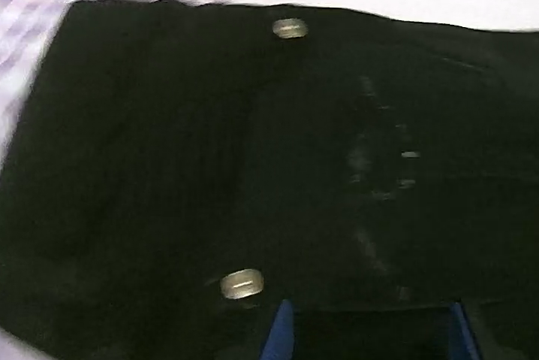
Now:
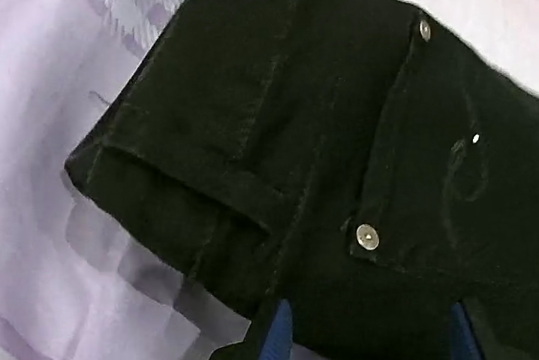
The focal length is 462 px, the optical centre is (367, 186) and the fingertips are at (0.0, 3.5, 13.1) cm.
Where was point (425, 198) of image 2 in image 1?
[324, 216]
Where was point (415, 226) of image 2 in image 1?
[314, 252]
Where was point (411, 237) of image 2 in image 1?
[309, 267]
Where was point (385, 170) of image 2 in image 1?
[265, 201]
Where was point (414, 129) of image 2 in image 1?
[296, 144]
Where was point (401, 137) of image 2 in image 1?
[277, 160]
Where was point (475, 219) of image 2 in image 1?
[406, 216]
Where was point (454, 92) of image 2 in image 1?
[345, 78]
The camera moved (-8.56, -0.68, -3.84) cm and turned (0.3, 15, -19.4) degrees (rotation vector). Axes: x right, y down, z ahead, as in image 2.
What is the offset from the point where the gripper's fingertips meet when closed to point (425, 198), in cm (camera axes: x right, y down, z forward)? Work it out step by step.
In image 1: (324, 216)
Lens distortion: small
Without the rotation = (324, 216) rotated by (-0.3, -15, 19.4) degrees = (190, 182)
Parallax in x = 190 - 425 = -235 px
Pixels from centre = 190 - 367 = -177 px
Depth = (focal length × move right - pixels from centre × move ahead) / parallax = (462 × (-8.56) - (-177) × (-3.84)) / (-235) = (-3954.72 - 679.68) / (-235) = -4634.4 / (-235) = 19.7 cm
Right of the camera = (x - centre x) × depth / focal length = (425 - 367) × 19.7 / 462 = 2.5 cm
Down from the camera = (y - centre y) × depth / focal length = (198 - 186) × 19.7 / 462 = 0.5 cm
From the fingertips = (right, down, depth) - fingertips = (2.5, 0.5, 19.7) - (0.0, 3.5, 13.1) = (2.5, -3.0, 6.6) cm
Between the fingers? no
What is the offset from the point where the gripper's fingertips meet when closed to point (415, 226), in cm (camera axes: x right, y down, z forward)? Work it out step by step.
In image 1: (314, 252)
Lens distortion: small
Without the rotation = (314, 252) rotated by (-0.3, -15, 19.4) degrees = (165, 215)
Parallax in x = 165 - 415 = -250 px
Pixels from centre = 165 - 367 = -202 px
Depth = (focal length × move right - pixels from centre × move ahead) / parallax = (462 × (-8.56) - (-202) × (-3.84)) / (-250) = (-3954.72 - 775.68) / (-250) = -4730.4 / (-250) = 18.9 cm
Right of the camera = (x - centre x) × depth / focal length = (415 - 367) × 18.9 / 462 = 2.0 cm
Down from the camera = (y - centre y) × depth / focal length = (226 - 186) × 18.9 / 462 = 1.6 cm
From the fingertips = (right, down, depth) - fingertips = (2.0, 1.6, 18.9) - (0.0, 3.5, 13.1) = (2.0, -1.9, 5.8) cm
Between the fingers? no
